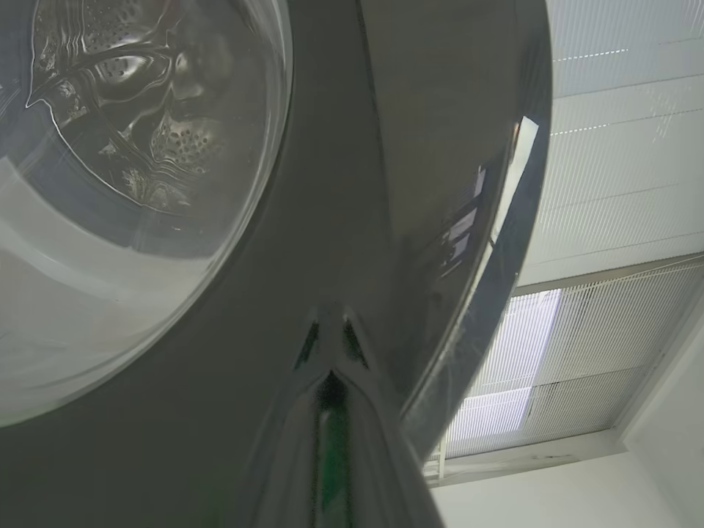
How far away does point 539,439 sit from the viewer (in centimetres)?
253.3

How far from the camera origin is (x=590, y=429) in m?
2.505

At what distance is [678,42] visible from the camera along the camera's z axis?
115.5cm

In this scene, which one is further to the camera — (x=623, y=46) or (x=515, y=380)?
(x=515, y=380)

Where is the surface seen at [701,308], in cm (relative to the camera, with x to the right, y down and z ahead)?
(173.7, 22.1, 182.8)

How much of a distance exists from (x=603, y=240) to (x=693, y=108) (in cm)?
57.5

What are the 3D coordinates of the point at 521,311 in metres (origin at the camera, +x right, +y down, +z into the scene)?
(0.828, 0.232, 1.815)

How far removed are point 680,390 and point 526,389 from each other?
0.785 meters

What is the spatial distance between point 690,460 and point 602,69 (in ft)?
7.012

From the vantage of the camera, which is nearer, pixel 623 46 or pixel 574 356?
pixel 623 46

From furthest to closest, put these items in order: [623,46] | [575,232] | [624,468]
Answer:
1. [624,468]
2. [575,232]
3. [623,46]

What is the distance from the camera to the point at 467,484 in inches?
93.09

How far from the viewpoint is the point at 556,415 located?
236.8 centimetres

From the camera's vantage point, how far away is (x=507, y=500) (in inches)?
88.70

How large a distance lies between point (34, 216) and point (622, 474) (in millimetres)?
3058

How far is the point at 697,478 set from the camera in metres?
1.946

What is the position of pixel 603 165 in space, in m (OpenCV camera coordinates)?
(0.962, -0.378, 1.403)

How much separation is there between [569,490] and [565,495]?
0.129 ft

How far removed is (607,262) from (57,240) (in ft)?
6.477

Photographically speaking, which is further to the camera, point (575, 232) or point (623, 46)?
point (575, 232)

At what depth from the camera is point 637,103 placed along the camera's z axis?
1.271 metres

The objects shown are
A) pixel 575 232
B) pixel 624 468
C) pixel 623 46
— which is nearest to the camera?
pixel 623 46

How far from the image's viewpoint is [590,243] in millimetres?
1614
